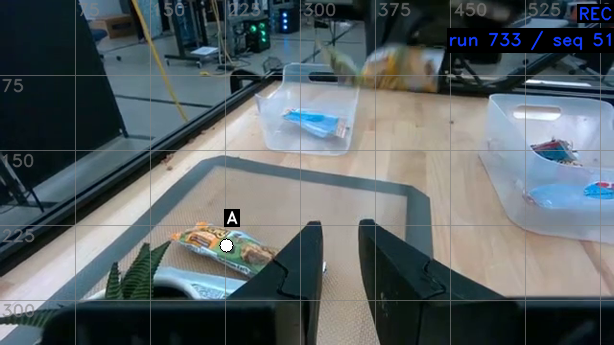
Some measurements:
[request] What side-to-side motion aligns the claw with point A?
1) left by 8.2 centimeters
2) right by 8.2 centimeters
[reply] 1
